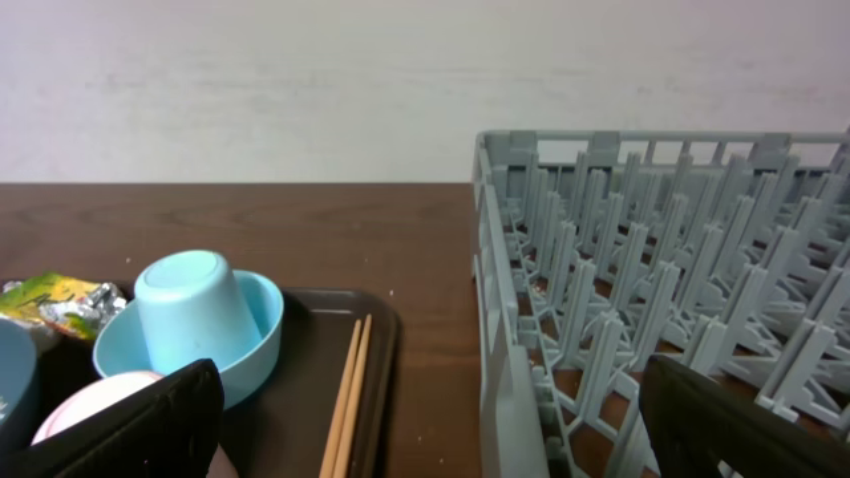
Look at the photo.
Q1. Looking at the image, how far left or right of the fingertips is the light-blue cup at <199, 325>?
A: 13.8 centimeters left
B: 13.8 centimeters right
A1. A

Q2. How far ahead of your fingertips is the light-blue cup at <199, 325>, counting only the way the gripper faces?
A: 22.9 centimeters
B: 14.6 centimeters
A2. B

Q3. Right or left: which way to slide the gripper toward the blue bowl at <122, 357>?
A: left
B: right
A3. A

